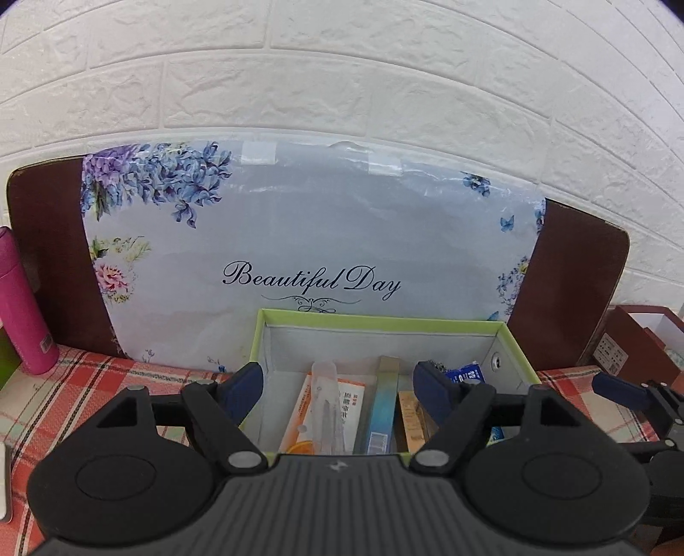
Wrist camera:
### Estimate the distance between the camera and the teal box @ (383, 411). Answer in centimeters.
28.6 cm

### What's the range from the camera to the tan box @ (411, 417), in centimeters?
29.1 cm

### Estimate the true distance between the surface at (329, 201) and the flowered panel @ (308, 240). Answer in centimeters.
4.1 cm

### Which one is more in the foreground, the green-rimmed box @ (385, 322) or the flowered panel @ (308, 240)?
the flowered panel

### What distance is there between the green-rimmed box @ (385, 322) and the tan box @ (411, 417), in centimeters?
10.3 cm

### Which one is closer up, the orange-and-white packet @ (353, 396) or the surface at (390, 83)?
the surface at (390, 83)

